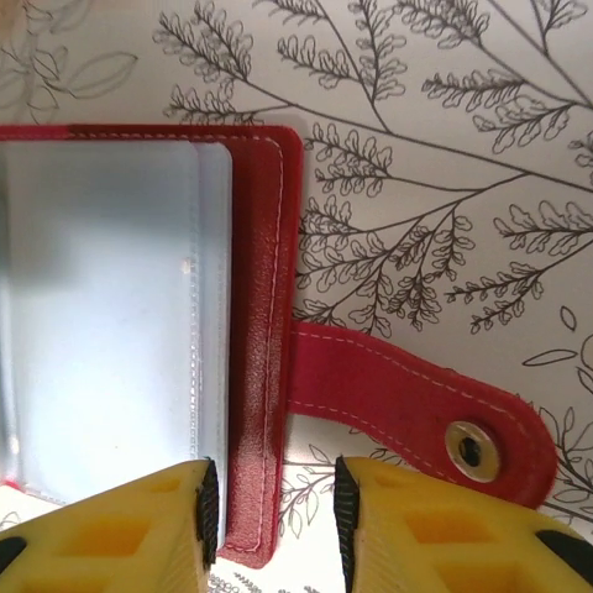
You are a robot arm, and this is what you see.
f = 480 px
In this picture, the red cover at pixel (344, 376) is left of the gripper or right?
Right, I think.

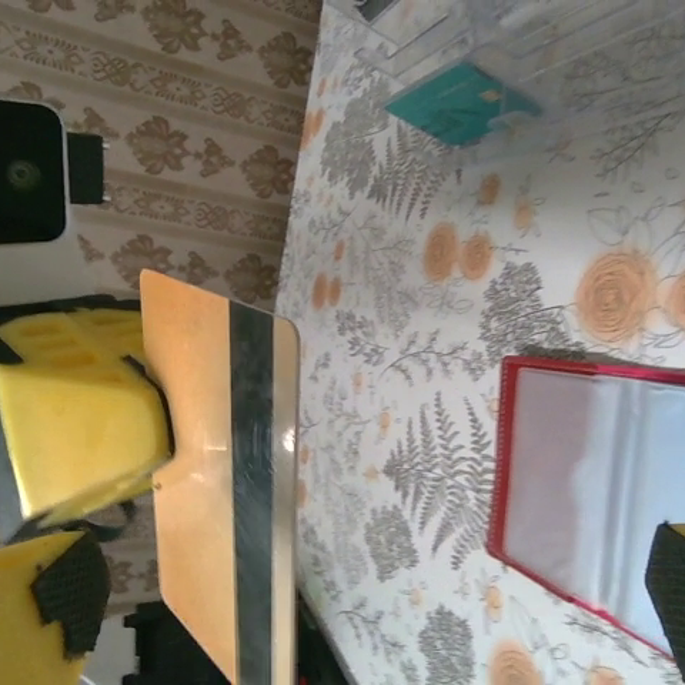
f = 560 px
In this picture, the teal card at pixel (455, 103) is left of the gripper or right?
Right, I think.

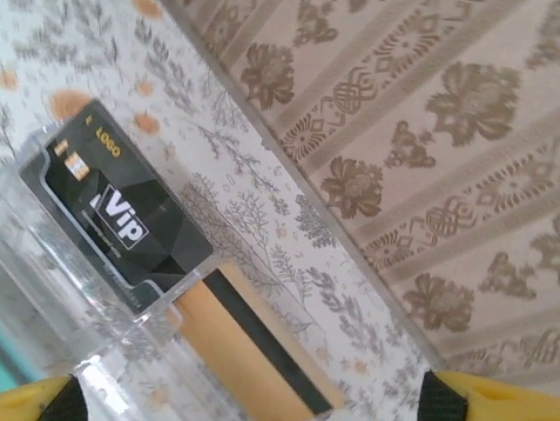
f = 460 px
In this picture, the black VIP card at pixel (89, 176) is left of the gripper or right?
Left, I think.

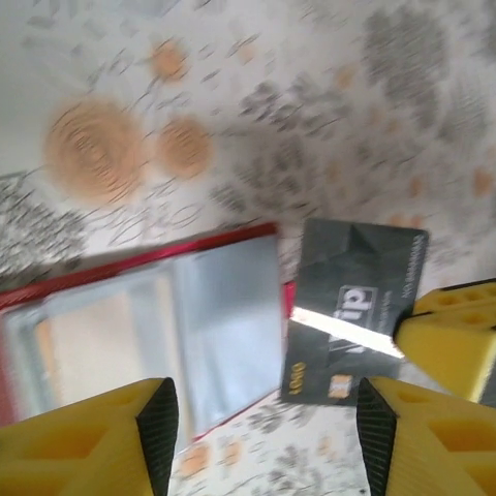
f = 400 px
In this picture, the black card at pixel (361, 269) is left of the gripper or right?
Right, I think.

